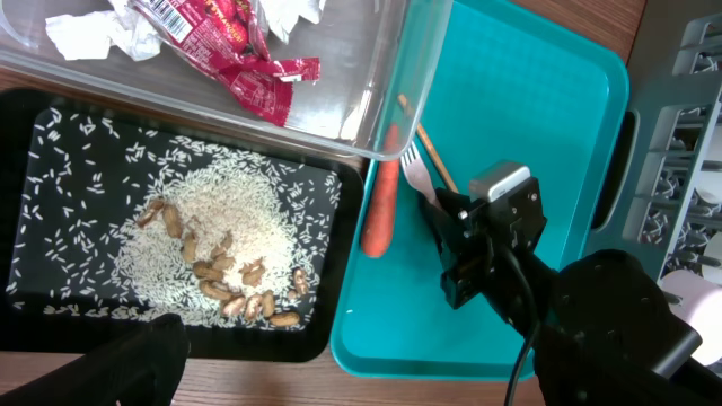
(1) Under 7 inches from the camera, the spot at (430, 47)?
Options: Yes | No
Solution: No
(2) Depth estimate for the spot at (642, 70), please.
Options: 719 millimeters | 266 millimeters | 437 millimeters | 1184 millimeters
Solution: 437 millimeters
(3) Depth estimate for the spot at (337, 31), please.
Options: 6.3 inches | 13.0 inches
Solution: 13.0 inches
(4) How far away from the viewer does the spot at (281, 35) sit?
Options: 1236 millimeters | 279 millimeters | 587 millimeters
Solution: 279 millimeters
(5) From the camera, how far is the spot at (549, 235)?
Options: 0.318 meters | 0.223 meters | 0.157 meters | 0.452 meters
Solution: 0.452 meters
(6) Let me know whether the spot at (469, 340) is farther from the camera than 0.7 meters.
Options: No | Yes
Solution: No
